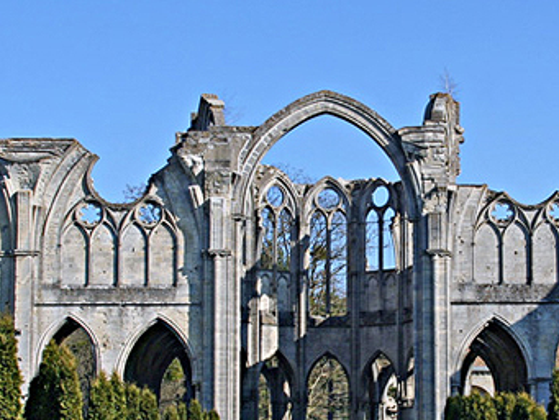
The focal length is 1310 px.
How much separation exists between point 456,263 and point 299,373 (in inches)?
350

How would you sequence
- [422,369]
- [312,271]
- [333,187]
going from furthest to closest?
[312,271] → [333,187] → [422,369]

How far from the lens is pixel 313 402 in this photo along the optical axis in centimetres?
6098

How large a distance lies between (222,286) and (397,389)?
8.91 m

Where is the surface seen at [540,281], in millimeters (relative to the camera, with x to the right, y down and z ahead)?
(8099, 2206, 40295)

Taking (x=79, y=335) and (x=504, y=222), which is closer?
(x=504, y=222)

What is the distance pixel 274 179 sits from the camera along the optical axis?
48.1 metres

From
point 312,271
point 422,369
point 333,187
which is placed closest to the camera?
point 422,369

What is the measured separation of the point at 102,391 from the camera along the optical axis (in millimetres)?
22532

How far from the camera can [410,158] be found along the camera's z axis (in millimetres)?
40781

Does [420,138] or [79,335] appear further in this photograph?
[79,335]

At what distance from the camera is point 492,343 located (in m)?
47.2

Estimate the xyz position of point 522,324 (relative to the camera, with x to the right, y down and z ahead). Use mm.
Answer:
(7473, 3506, 39940)

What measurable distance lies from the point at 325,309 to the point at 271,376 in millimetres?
5851

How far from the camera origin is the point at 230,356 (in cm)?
4026

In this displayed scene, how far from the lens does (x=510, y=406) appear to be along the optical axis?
2696 centimetres

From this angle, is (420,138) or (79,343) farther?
(79,343)

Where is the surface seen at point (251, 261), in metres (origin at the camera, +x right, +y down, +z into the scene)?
(-0.98, 1.83, 46.70)

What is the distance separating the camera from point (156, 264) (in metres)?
41.5

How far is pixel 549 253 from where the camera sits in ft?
133

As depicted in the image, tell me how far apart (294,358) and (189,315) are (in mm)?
7006

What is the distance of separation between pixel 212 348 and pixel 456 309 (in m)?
7.58

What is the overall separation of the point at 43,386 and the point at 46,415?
2.02 ft
